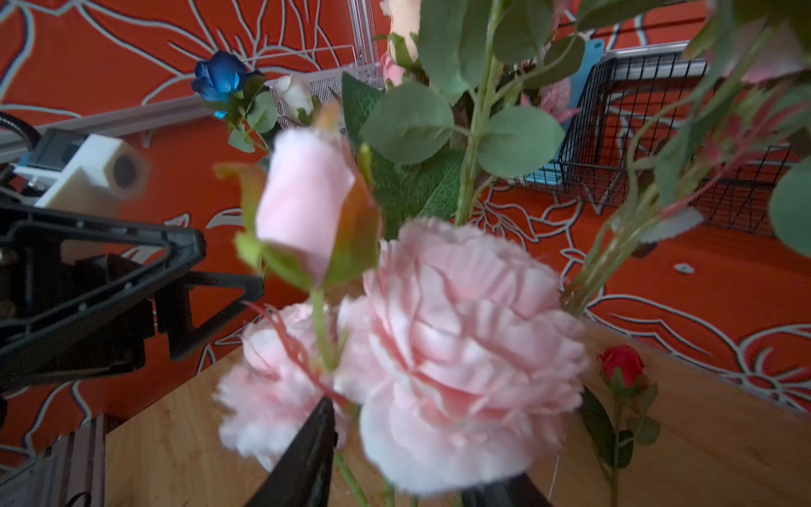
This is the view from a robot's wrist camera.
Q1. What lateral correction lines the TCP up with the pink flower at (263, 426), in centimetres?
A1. 4.1 to the left

